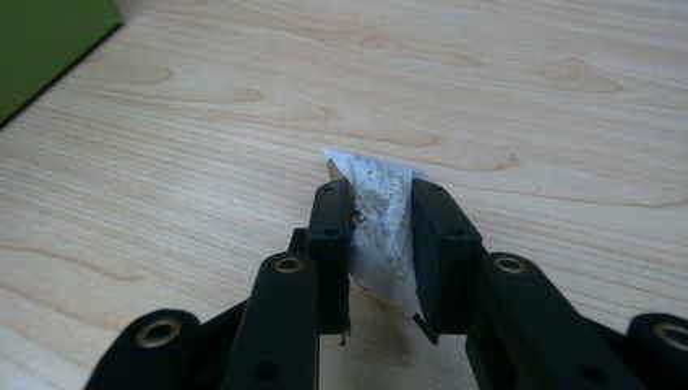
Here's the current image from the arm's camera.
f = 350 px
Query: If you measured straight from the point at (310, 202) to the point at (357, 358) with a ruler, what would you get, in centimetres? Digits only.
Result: 5.8
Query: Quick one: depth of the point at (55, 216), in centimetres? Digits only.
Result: 13.3
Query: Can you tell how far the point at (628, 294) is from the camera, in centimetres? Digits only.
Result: 11.8
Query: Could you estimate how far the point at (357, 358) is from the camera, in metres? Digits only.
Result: 0.107
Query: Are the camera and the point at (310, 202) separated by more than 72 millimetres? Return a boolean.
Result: true
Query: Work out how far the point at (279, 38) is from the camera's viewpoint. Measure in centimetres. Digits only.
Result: 19.2
